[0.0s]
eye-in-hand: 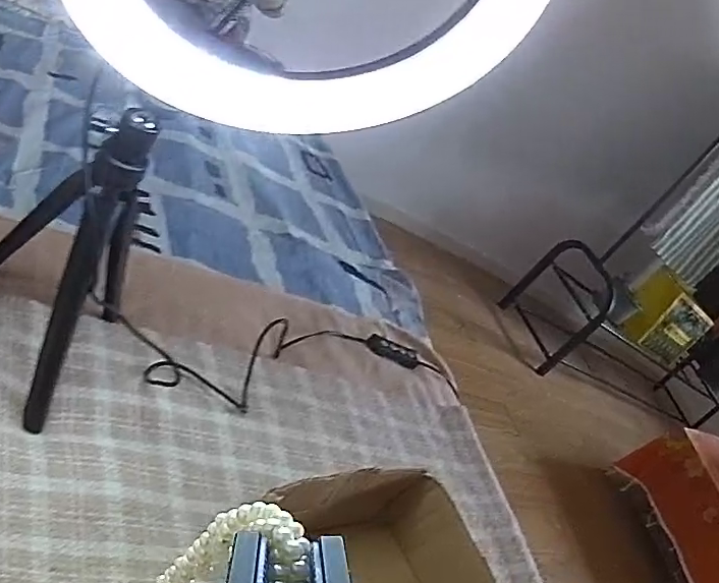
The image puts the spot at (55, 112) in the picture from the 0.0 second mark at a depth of 2.2 feet.
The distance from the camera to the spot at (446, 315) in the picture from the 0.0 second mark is 5.9 feet.
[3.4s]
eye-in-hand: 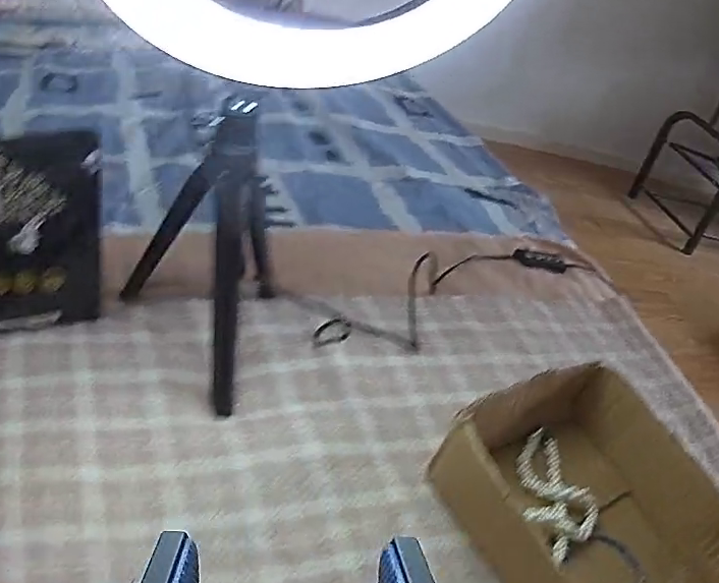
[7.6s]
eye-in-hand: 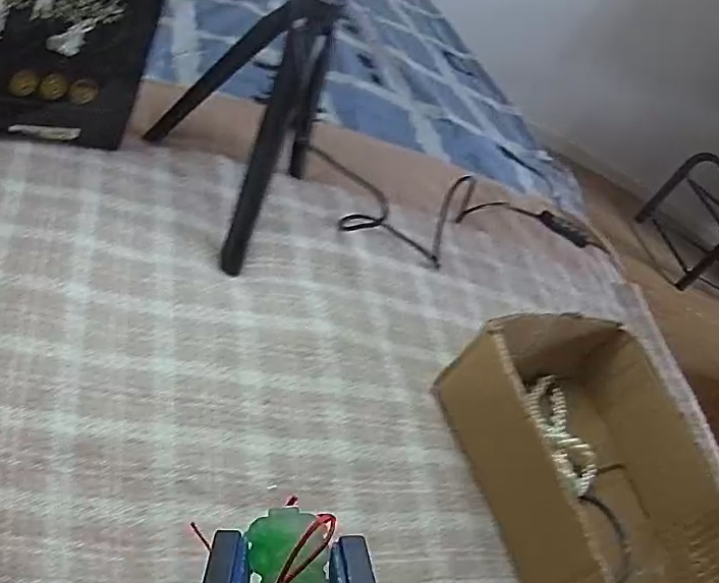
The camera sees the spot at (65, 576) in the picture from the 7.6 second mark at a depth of 0.7 feet.
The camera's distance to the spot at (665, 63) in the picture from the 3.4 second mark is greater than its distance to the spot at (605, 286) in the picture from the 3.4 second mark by 4.1 feet.
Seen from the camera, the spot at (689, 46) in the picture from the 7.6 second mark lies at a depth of 5.8 feet.
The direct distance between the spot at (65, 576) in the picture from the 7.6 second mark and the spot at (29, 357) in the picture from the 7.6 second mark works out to 0.4 feet.
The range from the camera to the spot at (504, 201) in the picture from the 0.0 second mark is 7.1 feet.
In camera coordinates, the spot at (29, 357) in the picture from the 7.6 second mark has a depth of 0.9 feet.
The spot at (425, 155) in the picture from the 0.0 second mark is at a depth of 6.4 feet.
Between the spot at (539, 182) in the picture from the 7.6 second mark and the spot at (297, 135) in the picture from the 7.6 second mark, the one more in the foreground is the spot at (297, 135) in the picture from the 7.6 second mark.
